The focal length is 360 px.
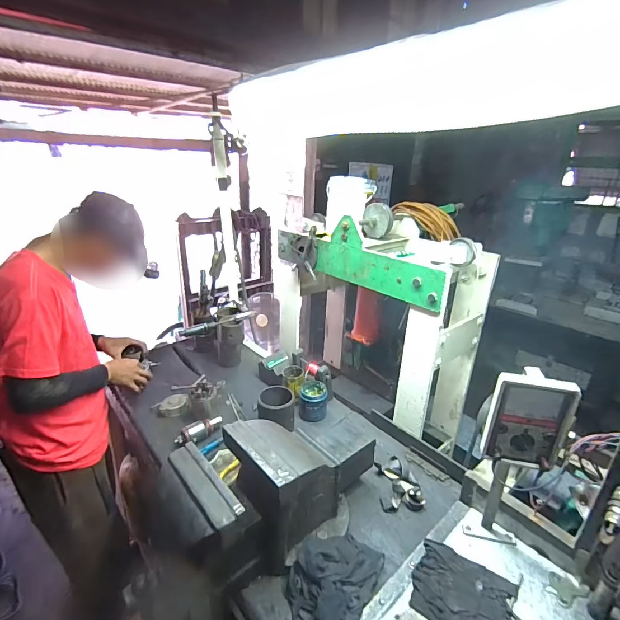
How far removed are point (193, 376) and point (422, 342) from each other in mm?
920

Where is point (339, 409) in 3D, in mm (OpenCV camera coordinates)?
(101, 344, 1237)

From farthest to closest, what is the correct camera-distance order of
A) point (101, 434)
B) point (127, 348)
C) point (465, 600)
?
point (127, 348) > point (101, 434) > point (465, 600)

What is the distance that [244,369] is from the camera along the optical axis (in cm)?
147.2

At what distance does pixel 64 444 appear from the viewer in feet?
3.352

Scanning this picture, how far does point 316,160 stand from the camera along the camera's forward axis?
2681mm

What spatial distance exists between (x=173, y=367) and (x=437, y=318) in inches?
43.21

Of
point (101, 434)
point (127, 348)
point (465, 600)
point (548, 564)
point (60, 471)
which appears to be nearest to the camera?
point (465, 600)

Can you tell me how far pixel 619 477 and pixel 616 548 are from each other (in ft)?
0.413

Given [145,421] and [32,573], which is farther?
[32,573]

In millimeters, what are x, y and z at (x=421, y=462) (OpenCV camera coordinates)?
(325, 444, 1045)

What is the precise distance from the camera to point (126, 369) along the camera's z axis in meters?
1.164

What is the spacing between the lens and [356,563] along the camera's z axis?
74.4cm

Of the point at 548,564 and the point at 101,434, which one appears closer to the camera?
the point at 548,564

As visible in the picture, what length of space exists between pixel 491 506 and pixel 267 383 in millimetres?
808

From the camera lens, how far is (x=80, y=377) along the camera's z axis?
3.264 feet

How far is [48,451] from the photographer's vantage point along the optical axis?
1.002 m

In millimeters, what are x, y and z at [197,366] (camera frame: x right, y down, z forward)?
(-481, 242, 1532)

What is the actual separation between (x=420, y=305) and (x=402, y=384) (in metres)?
0.308

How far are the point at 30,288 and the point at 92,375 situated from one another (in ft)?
0.965

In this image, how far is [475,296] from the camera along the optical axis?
1231mm

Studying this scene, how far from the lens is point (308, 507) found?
0.747 metres

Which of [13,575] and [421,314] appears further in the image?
[13,575]
